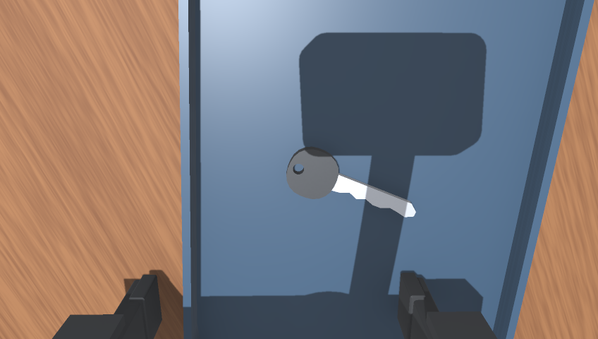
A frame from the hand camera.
Pixel (108, 224) sits 17.5 cm from the camera.
The tray at (386, 125) is at a depth of 16.1 cm.
Along the camera's viewing axis, the key at (329, 179) is 16.3 cm out.
A straight line from the key at (329, 179) to the tray at (386, 125) would be 2.8 cm long.
Between pixel (570, 252) and pixel (172, 1), the one lying at greater depth is pixel (570, 252).
